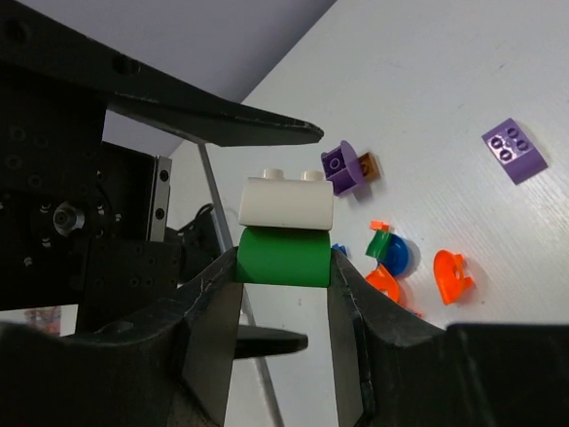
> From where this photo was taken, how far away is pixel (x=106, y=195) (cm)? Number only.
18.1
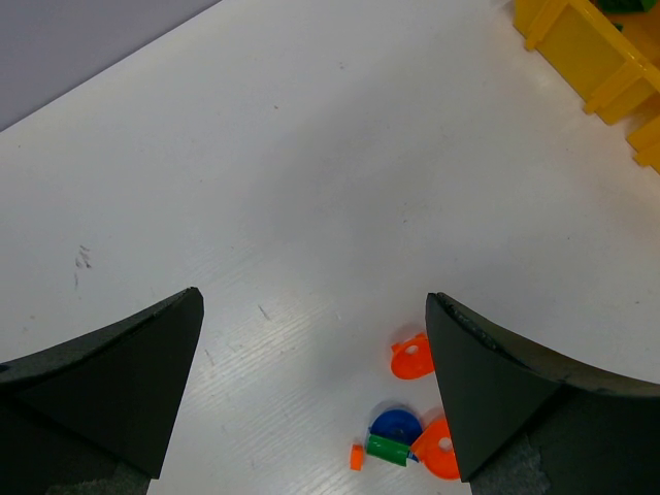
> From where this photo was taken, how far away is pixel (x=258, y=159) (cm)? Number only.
40.6
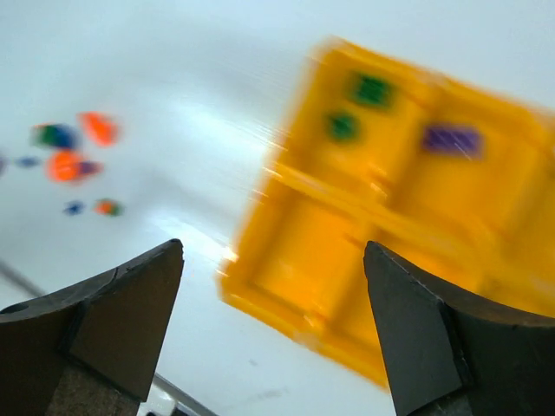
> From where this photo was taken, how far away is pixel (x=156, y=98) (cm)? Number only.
49.2
